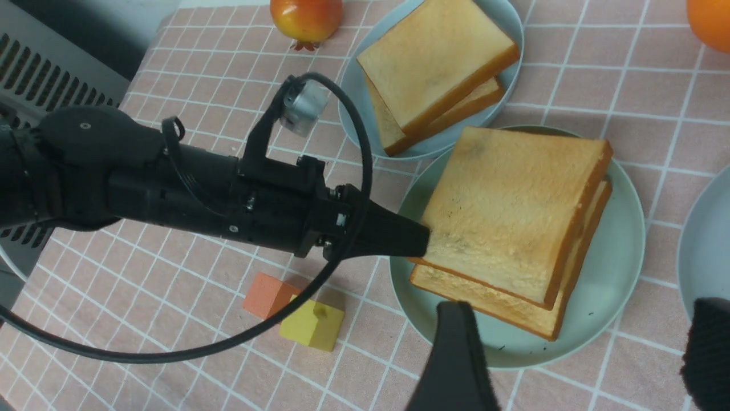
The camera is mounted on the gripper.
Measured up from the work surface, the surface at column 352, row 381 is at 0.000 m.
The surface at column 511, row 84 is 0.021 m above the work surface.
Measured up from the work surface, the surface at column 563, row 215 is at 0.045 m.
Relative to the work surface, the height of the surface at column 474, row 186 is 0.045 m.
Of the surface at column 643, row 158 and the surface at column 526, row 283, the surface at column 526, row 283 is higher.
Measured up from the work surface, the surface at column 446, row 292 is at 0.019 m.
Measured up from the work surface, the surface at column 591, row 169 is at 0.046 m.
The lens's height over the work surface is 0.368 m.
